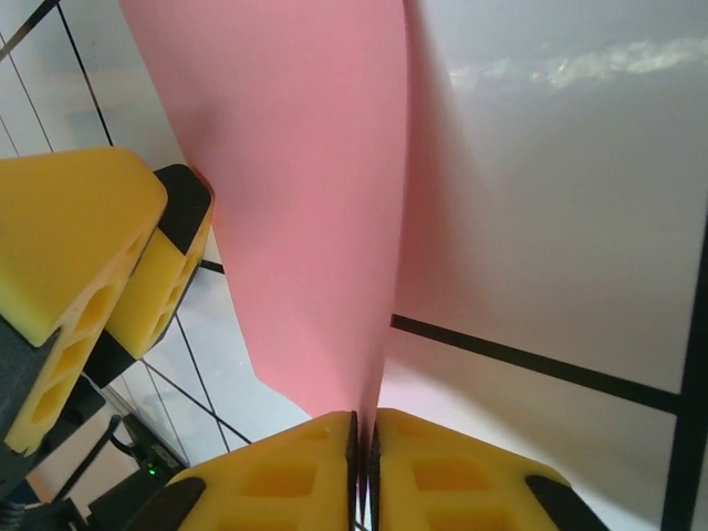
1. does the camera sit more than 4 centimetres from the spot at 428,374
Yes.
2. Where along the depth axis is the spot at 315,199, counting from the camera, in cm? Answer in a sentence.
The camera is separated from the spot at 315,199 by 10.3 centimetres.
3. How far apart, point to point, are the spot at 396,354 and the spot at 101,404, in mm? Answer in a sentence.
Measured point to point, the spot at 396,354 and the spot at 101,404 are 107 millimetres apart.
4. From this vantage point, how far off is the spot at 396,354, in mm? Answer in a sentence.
The distance between the lens and the spot at 396,354 is 107 millimetres.
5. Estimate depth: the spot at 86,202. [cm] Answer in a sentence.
The spot at 86,202 has a depth from the camera of 8.4 centimetres.
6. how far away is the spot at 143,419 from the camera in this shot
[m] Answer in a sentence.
Along the camera's viewing axis, the spot at 143,419 is 0.411 metres out.
